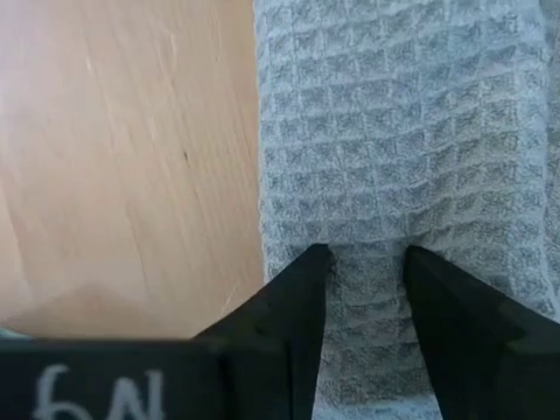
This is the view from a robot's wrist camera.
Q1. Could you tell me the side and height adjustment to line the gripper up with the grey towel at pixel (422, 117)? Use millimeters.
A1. 15 right; 44 up

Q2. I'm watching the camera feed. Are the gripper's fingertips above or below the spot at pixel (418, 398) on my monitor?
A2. above

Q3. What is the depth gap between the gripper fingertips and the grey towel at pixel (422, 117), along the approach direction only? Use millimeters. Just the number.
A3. 7

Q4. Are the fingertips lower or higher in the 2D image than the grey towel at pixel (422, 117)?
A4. lower

